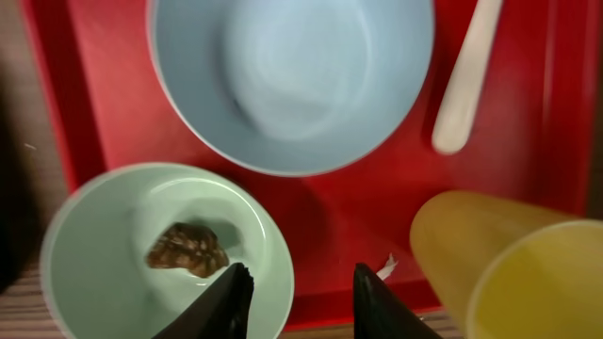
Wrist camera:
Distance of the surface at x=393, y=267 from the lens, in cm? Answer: 20 cm.
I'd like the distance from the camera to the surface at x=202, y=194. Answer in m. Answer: 0.18 m.
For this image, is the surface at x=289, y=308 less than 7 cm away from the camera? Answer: Nope.
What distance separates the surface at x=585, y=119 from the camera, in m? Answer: 0.17 m.
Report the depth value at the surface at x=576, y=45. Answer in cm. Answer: 17 cm.
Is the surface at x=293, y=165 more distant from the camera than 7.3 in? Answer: Nope.
